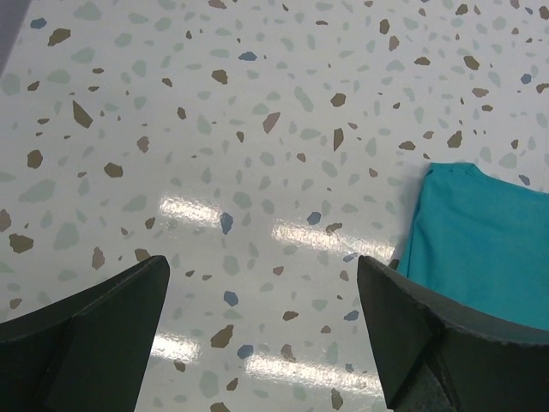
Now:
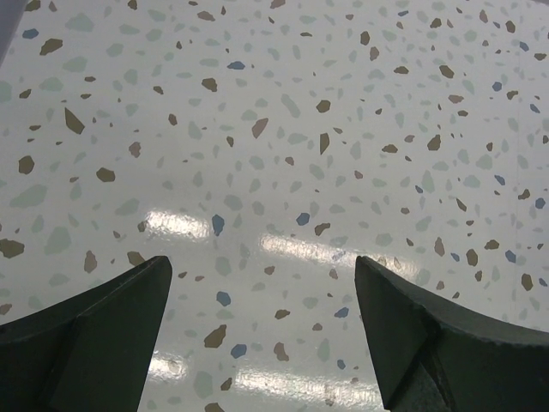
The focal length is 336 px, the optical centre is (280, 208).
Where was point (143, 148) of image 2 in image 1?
[151, 143]
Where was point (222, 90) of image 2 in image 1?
[233, 82]
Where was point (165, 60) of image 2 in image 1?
[175, 51]
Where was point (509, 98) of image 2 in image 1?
[539, 91]
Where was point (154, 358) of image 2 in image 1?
[161, 356]
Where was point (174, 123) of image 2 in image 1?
[183, 117]
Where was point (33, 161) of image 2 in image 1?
[42, 156]
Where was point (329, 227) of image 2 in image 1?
[341, 228]
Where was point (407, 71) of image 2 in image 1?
[428, 62]
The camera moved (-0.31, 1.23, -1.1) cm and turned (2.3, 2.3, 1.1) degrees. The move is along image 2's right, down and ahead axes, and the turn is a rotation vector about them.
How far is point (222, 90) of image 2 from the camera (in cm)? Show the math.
Same point in image 1: (233, 82)
Lens distortion: small
With the camera's turn undone = (233, 82) rotated by (-2.3, -2.3, -1.1) degrees = (218, 97)
Disparity in y = 97 - 90 = 7 px, too small to triangulate
Estimated depth ≈ 37.1 cm
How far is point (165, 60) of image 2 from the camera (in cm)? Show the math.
Same point in image 1: (175, 51)
Lens distortion: small
With the camera's turn undone = (175, 51) rotated by (-2.3, -2.3, -1.1) degrees = (159, 67)
Disparity in y = 67 - 60 = 7 px, too small to triangulate
Estimated depth ≈ 36.9 cm
